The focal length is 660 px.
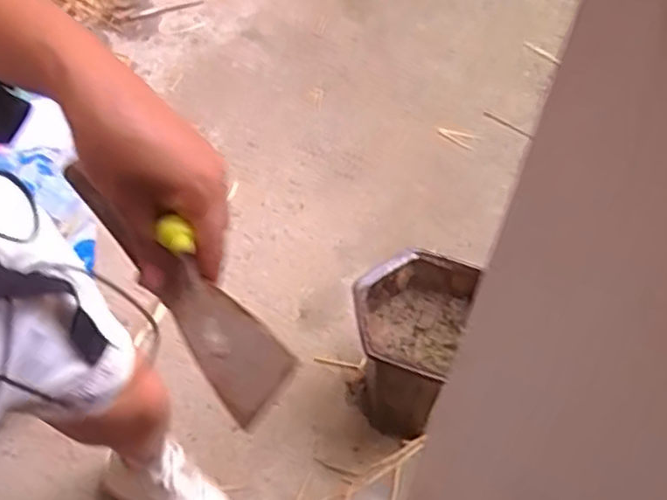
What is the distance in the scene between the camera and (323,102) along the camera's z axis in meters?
1.817

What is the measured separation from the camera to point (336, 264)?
150.0cm

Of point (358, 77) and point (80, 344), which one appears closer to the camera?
point (80, 344)

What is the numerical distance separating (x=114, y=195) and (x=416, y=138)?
56.01 inches

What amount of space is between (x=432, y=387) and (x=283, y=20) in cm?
131.6

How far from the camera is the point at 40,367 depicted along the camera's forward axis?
602 millimetres

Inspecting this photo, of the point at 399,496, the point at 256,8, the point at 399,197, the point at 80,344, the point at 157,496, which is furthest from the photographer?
the point at 256,8

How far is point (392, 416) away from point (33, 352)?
2.595ft

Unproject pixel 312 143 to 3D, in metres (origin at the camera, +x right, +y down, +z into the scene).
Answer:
(-0.055, -0.281, 1.730)

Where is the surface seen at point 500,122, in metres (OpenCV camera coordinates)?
(0.451, -0.344, 1.789)

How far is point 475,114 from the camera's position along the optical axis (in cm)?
183.4

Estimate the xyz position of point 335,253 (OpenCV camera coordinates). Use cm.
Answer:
(0.4, 0.7, 151.8)

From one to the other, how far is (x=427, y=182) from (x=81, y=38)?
1.346m

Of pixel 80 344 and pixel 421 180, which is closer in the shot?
pixel 80 344

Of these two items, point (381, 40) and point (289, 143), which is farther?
point (381, 40)

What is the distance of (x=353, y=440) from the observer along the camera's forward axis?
1237 mm

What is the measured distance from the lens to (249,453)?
1227 mm

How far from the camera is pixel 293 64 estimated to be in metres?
1.921

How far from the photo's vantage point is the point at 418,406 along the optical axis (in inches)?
48.86

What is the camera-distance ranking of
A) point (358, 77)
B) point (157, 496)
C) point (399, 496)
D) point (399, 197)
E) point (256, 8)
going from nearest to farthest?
point (157, 496), point (399, 496), point (399, 197), point (358, 77), point (256, 8)

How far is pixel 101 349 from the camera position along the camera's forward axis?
651mm

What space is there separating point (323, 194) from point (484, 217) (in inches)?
15.43

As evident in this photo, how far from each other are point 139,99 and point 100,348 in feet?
1.262
